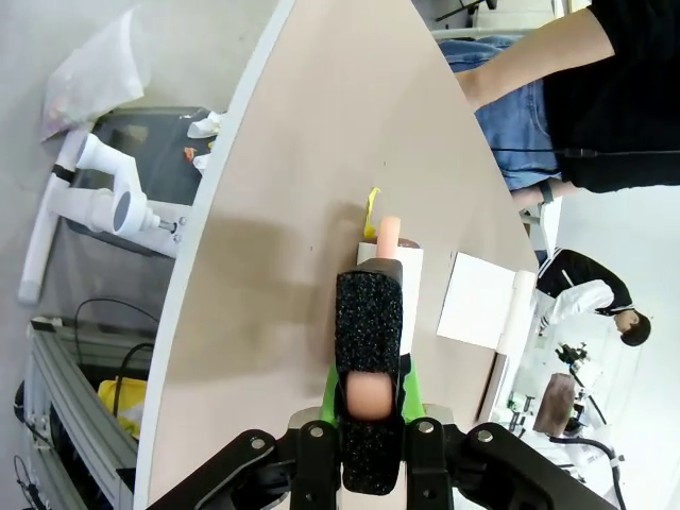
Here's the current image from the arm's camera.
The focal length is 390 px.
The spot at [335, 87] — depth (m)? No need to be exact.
0.22
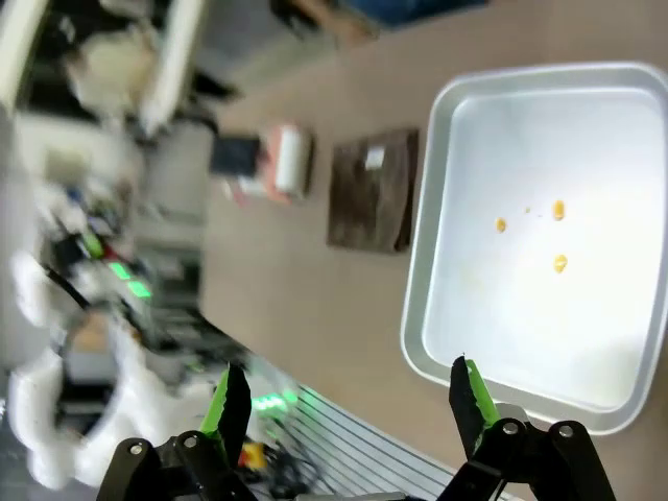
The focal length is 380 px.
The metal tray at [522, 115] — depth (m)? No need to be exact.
0.37
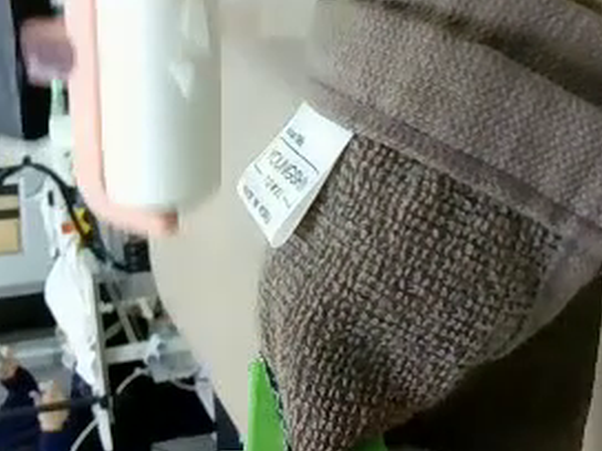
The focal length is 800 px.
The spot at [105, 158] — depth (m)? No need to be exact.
0.32
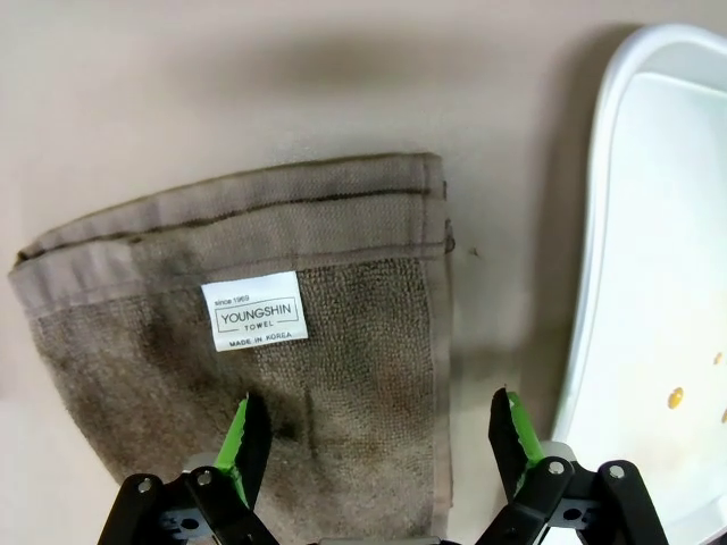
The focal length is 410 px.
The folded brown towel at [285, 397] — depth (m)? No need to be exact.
0.14
